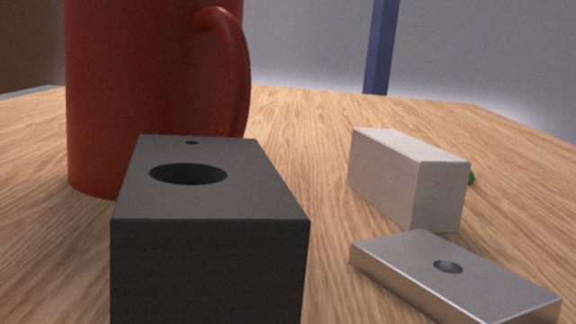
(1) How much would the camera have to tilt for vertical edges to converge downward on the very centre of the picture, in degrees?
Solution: Roughly 75°
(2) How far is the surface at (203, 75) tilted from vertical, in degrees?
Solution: Roughly 0°
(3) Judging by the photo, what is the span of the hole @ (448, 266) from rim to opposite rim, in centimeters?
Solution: Roughly 1.0 cm
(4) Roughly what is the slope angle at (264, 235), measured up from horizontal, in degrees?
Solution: Roughly 90°
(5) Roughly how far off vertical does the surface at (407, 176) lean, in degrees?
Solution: Roughly 0°
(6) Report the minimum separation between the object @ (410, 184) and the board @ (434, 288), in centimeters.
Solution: Roughly 1.3 cm
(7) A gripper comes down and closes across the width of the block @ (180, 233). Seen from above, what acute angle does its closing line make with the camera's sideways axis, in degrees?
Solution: Roughly 13°
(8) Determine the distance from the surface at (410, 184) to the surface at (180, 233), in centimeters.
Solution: Roughly 14.3 cm
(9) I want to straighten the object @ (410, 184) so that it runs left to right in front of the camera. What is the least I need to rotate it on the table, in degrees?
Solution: Roughly 74°
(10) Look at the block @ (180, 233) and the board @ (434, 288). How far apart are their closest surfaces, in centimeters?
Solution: Roughly 3.7 cm
